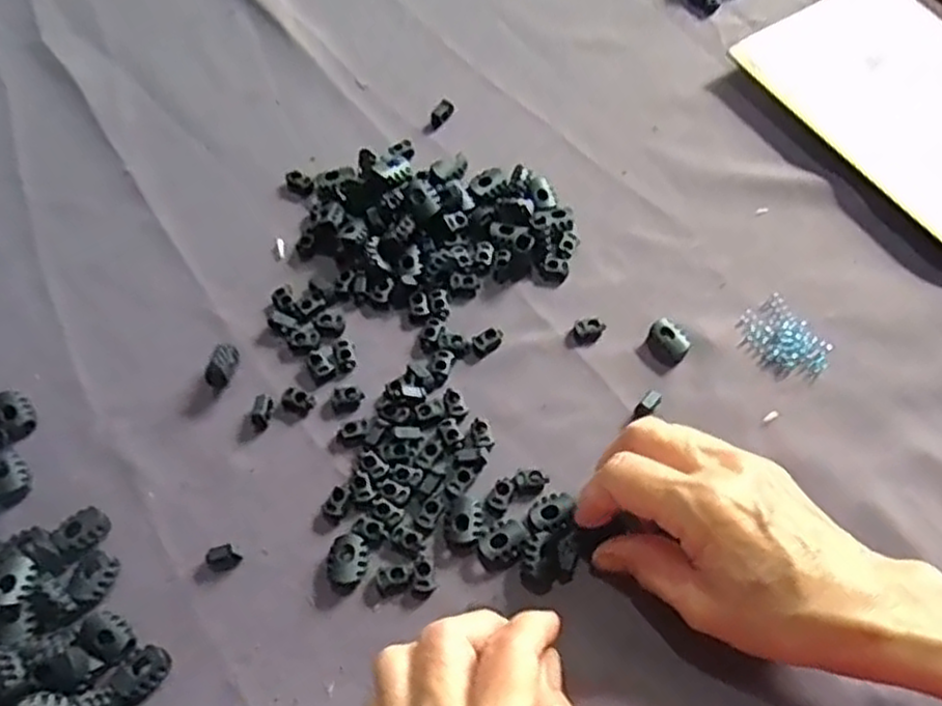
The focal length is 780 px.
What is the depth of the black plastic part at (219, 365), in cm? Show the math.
Edge pixels: (232, 345), (211, 388)
Physical size ≈ 2.3 cm
Size in pixels = √((232 − 211)² + (388 − 345)²) = 48 px
Distance from the camera = focal length × physical size / size in pixels = 780 × 2.3 / 48 = 37.4 cm
